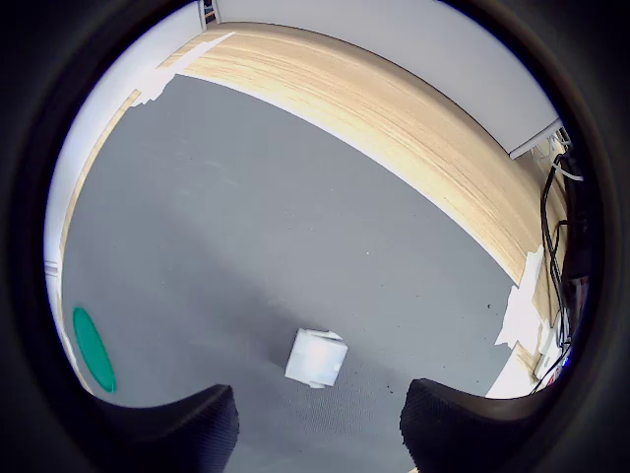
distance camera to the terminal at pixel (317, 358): 0.12 metres
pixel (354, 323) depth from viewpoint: 0.13 metres
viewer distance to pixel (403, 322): 0.13 metres
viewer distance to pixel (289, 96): 0.15 metres
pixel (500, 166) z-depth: 0.15 metres
